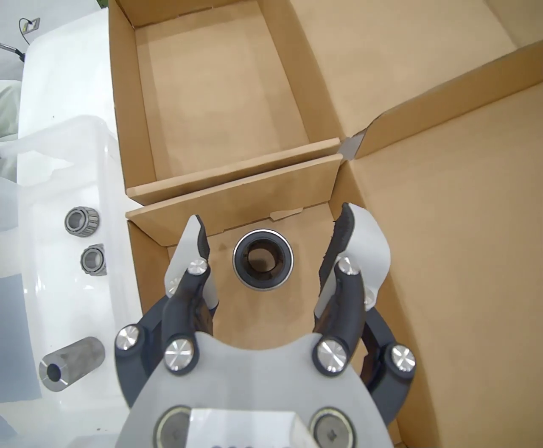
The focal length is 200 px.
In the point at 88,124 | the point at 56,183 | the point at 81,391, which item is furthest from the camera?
the point at 56,183

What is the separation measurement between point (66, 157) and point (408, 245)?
335 mm

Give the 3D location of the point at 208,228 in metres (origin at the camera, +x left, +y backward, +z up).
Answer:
(0.063, -0.223, -0.013)

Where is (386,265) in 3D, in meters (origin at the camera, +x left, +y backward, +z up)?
(-0.052, -0.085, -0.021)

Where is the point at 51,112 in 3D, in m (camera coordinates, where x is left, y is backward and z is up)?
(0.322, -0.281, 0.158)

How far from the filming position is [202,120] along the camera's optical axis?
0.867 ft

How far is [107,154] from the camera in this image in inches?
6.47

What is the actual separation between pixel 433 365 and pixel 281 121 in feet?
0.945

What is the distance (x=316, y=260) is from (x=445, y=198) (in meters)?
0.134

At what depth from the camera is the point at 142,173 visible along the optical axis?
221 millimetres

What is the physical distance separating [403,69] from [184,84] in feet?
0.872

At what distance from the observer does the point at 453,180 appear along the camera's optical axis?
0.140 metres

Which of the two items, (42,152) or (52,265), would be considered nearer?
(42,152)

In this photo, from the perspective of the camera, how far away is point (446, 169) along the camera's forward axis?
0.143 m

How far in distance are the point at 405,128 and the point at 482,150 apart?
5.5 cm

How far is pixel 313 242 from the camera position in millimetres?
236

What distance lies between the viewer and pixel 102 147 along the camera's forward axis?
0.164 metres

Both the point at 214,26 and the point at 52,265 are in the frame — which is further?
the point at 214,26

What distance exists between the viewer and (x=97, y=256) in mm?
234

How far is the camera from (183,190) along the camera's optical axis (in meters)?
0.186

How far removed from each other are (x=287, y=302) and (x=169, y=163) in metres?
0.222

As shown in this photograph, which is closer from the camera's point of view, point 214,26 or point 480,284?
point 480,284

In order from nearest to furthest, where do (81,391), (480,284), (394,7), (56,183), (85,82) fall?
(480,284) < (394,7) < (81,391) < (56,183) < (85,82)
